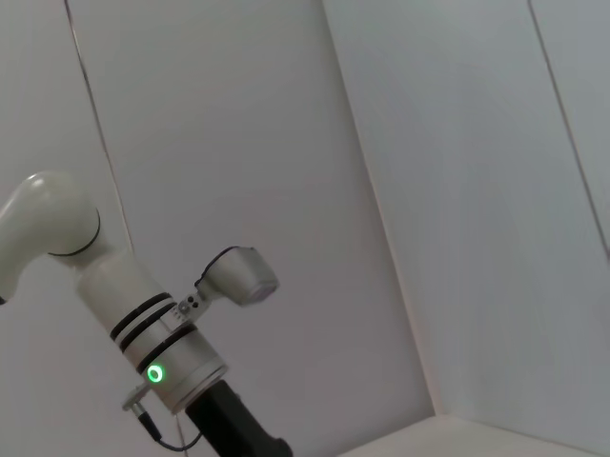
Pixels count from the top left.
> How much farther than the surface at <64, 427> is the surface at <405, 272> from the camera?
The surface at <405, 272> is 18.4 cm farther back.
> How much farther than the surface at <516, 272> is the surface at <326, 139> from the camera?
The surface at <326, 139> is 23.7 cm farther back.
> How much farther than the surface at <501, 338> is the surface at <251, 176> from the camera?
The surface at <251, 176> is 13.7 cm farther back.
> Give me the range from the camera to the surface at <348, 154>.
Approximately 101.3 cm.
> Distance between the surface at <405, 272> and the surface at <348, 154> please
It's about 22.9 cm.
